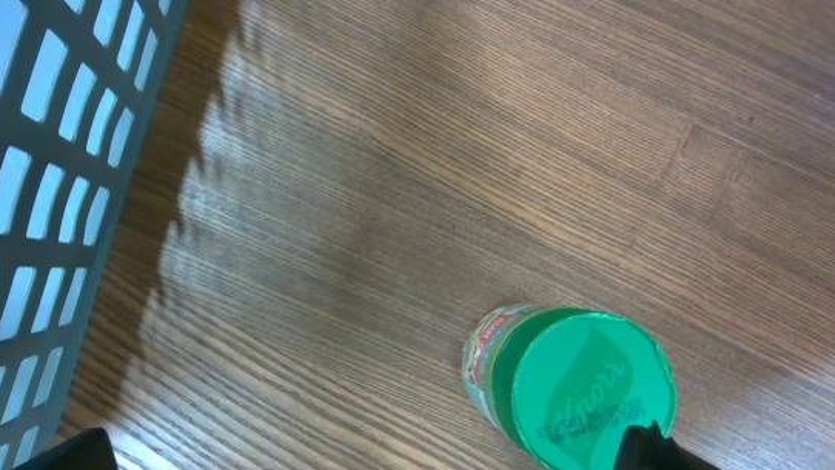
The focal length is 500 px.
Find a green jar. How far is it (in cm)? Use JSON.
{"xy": [567, 372], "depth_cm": 19.1}
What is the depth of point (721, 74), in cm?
28.5
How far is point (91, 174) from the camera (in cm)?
20.5
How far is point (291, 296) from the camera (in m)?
0.273
